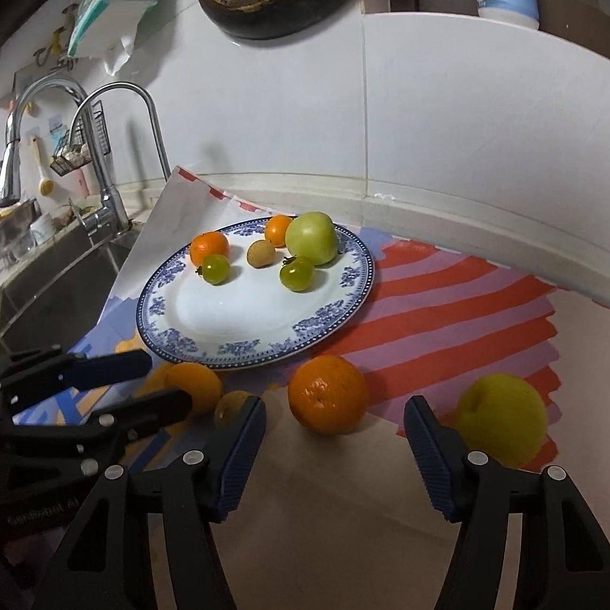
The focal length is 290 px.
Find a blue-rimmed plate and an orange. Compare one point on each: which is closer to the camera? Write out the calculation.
Blue-rimmed plate: at (243, 323), depth ≈ 21.3 cm
Orange: at (326, 388), depth ≈ 13.4 cm
Comparison: 13.4 < 21.3
Closer to the camera: orange
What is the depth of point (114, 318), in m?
0.231
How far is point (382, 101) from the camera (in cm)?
20.8
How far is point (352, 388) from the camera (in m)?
0.135
